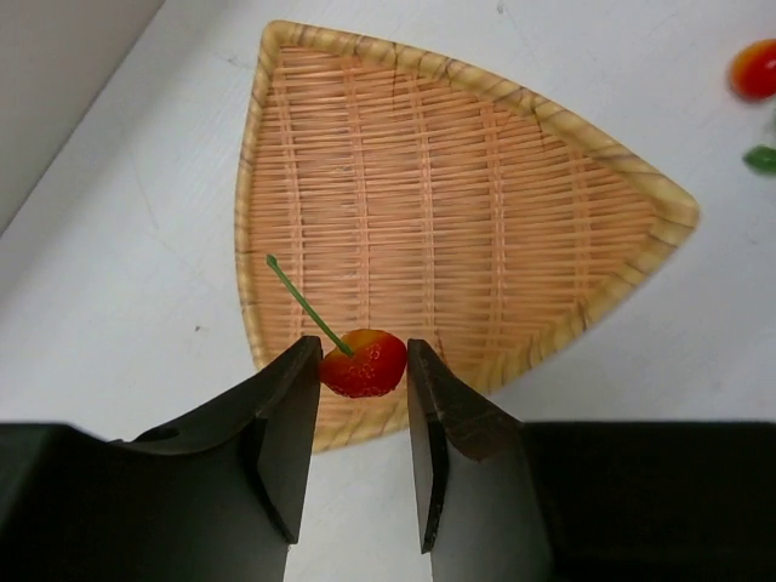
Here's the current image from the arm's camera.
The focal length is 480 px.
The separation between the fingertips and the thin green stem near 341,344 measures 1.1 cm.
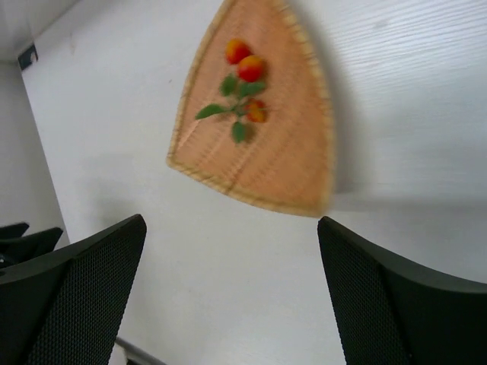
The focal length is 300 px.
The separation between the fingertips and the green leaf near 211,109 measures 22.7 cm.
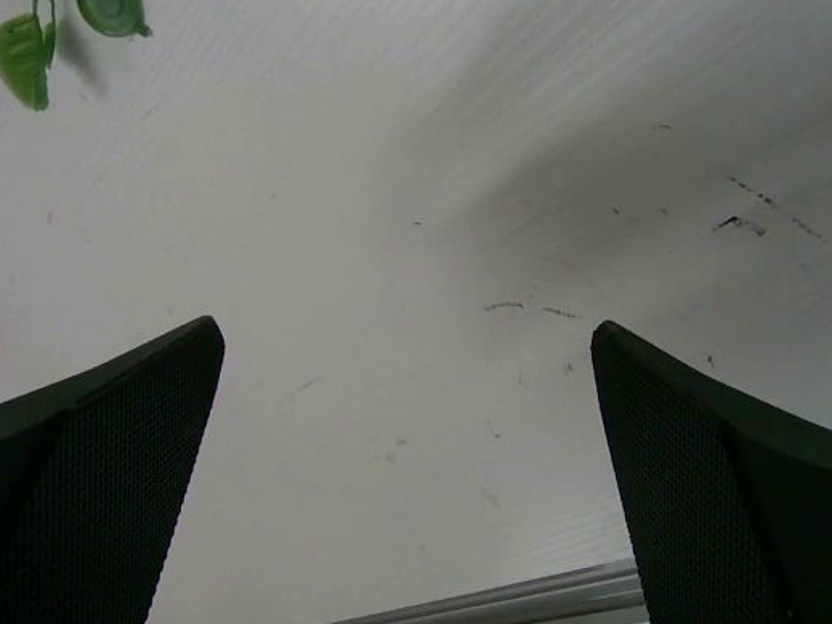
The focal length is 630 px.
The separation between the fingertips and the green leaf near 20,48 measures 18.8 cm.
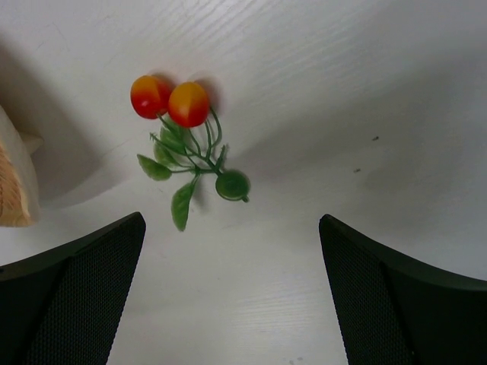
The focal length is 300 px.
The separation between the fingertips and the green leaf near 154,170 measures 6.6 cm.
